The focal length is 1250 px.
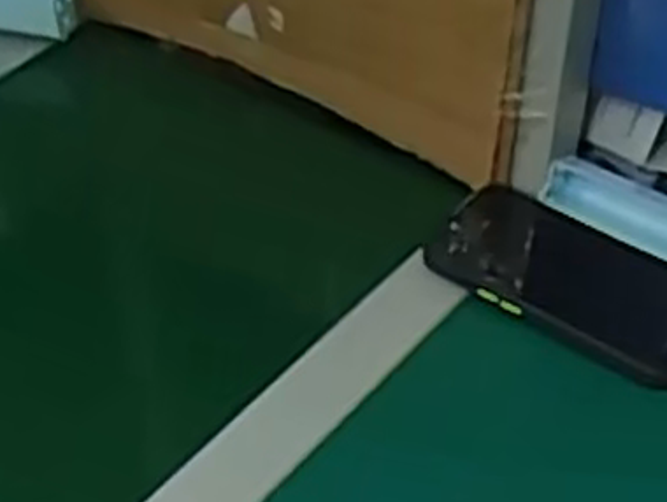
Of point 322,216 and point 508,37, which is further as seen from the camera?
point 322,216

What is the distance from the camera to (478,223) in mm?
715

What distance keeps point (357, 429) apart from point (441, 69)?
0.642 feet

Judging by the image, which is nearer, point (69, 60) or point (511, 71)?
point (511, 71)

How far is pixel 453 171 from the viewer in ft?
2.361

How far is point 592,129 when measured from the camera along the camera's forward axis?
2.290ft

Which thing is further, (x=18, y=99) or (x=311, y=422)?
(x=18, y=99)

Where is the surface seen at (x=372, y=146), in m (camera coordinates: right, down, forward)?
(0.024, -0.063, 0.769)

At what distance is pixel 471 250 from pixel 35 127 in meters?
0.333

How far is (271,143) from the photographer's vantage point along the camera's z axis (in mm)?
815

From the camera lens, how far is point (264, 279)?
91.2 centimetres

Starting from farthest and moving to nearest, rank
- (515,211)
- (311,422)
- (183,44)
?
1. (183,44)
2. (515,211)
3. (311,422)

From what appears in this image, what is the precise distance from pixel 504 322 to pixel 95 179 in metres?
0.373

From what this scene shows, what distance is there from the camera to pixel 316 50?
724 millimetres

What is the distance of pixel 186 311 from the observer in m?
0.955

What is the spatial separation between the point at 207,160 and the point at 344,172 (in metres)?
0.105

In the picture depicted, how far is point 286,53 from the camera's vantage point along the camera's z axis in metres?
0.750

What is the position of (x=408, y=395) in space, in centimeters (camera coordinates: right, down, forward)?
(3.9, 7.5, 64.1)

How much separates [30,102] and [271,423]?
0.366 m

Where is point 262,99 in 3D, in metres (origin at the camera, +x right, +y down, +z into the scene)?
(-0.045, -0.095, 0.798)

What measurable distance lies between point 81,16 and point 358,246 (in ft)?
0.767

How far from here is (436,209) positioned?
0.759m

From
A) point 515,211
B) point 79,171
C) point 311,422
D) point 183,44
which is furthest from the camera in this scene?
point 79,171
